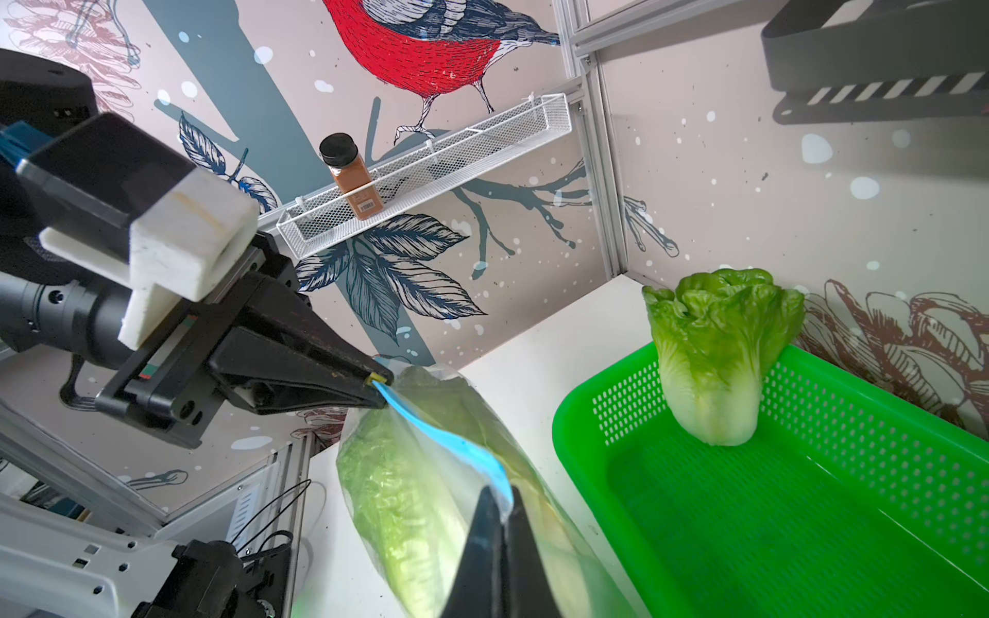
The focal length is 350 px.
Relative to the hand, does the green basket located at [803, 509] fall on the left or right? Right.
How far to go forward till I'm level with the green basket located at [803, 509]? 6.2 in.
Up or down relative to the camera picture to get the arm pointing at the green basket located at [803, 509]? Down.
